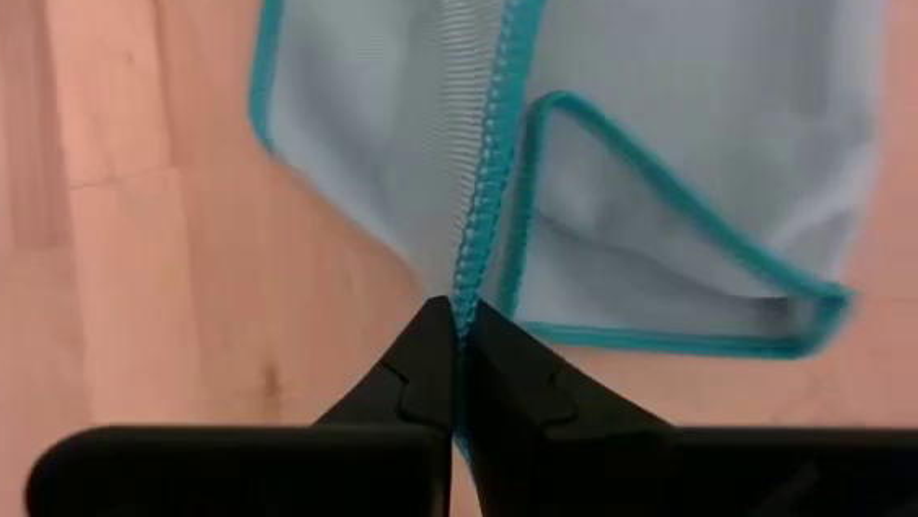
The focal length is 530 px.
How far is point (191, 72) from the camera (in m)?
0.186
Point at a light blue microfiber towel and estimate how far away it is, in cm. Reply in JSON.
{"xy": [571, 101], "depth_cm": 15.7}
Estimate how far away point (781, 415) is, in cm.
15.0
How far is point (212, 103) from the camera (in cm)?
18.5
